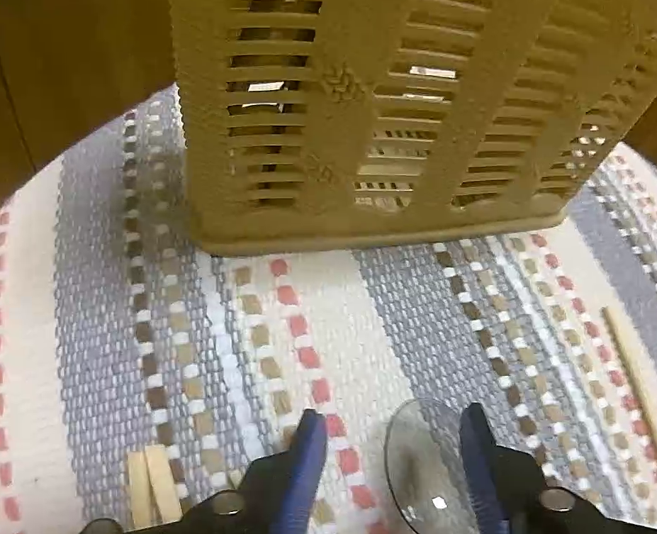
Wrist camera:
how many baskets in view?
just one

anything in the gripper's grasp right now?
It looks like a clear, rounded piece of plastic or glass is between the jaws, but I can't tell if it's actually gripped.

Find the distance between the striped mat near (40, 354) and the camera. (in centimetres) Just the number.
13.4

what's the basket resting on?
The basket is sitting on a striped woven mat.

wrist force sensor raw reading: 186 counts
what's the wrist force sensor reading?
186 counts

